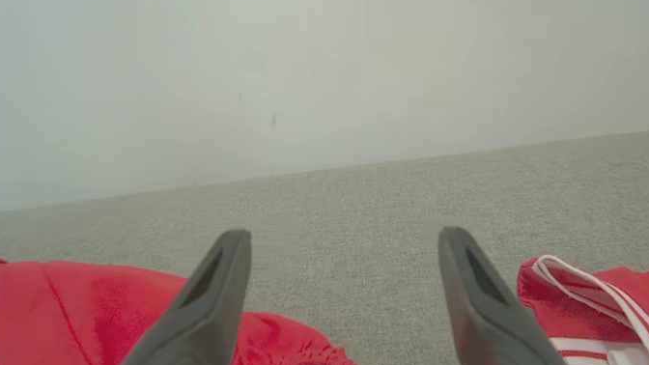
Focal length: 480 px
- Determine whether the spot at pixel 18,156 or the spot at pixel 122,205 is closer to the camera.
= spot at pixel 122,205
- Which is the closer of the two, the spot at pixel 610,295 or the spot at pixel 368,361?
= spot at pixel 610,295
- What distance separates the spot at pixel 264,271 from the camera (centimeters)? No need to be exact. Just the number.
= 29
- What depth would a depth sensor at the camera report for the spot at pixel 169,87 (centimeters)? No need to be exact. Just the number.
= 55
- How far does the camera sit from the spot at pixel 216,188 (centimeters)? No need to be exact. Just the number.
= 42
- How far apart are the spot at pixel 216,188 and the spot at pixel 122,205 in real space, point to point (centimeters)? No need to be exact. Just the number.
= 8
